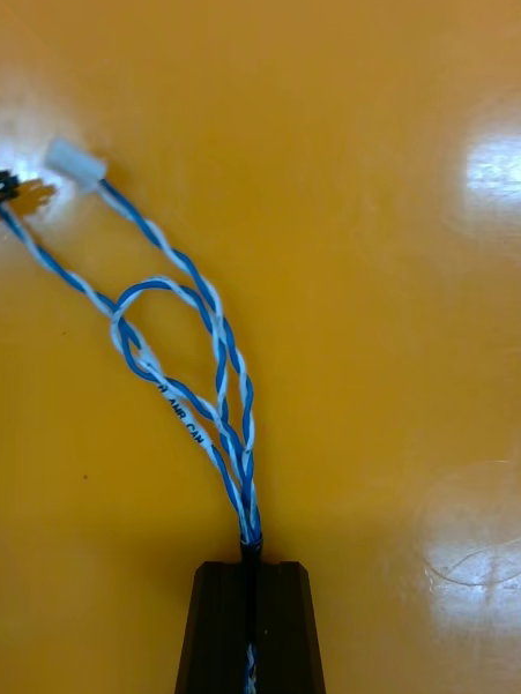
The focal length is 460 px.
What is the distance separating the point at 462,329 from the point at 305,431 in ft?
0.125

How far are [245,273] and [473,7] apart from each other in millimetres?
61

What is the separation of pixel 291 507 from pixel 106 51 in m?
0.096

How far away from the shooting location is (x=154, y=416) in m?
0.094

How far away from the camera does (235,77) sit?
0.081 meters

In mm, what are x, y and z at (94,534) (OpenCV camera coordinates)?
(-37, 42, 100)

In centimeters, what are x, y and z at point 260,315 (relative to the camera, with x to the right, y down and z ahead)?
(0.0, -0.6, 9.1)

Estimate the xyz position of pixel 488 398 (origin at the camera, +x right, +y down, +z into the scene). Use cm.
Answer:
(4.8, 1.1, 9.6)

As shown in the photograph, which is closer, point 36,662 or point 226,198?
point 226,198

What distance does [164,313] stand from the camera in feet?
0.295

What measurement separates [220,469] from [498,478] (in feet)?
0.201

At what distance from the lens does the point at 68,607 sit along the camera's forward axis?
104mm

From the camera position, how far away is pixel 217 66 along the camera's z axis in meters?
0.081

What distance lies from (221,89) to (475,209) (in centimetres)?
5.2

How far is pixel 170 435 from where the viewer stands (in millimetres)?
96

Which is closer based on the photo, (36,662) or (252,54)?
(252,54)

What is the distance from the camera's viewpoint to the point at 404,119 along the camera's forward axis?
0.275 ft

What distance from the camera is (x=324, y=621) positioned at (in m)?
0.106

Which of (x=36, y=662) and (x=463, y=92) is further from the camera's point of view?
(x=36, y=662)

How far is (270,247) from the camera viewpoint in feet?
0.288

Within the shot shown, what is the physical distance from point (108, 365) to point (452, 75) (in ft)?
0.277
